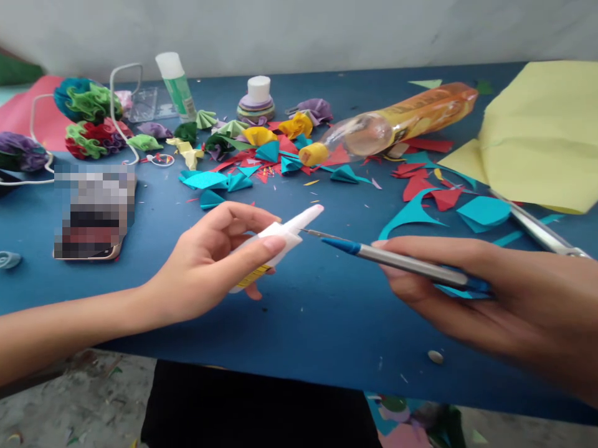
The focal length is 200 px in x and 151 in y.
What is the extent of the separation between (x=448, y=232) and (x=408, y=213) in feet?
0.15

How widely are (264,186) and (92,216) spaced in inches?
9.02

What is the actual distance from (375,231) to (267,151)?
179 millimetres

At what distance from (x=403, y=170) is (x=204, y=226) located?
0.891ft

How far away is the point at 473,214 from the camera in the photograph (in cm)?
28.0

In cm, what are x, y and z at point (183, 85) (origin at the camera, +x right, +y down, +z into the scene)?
(-15.1, -24.8, 22.8)

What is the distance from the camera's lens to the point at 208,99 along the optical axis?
1.140 ft

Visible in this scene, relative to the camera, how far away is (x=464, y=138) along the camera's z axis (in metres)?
0.35

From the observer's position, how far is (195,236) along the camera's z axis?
114 millimetres

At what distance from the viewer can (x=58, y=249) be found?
14.5cm

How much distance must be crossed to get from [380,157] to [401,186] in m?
0.06

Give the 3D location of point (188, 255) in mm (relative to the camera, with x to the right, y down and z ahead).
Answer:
(-67, 26, 107)

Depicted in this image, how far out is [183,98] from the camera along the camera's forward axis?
23.9cm

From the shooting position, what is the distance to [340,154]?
0.30 meters

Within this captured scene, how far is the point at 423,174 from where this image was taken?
30.7 centimetres

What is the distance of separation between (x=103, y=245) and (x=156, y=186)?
0.395ft

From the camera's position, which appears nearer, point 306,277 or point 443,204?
point 306,277

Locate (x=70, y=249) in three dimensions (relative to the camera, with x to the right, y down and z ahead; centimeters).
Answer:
(-24.9, 4.0, 15.0)

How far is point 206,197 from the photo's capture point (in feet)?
0.71
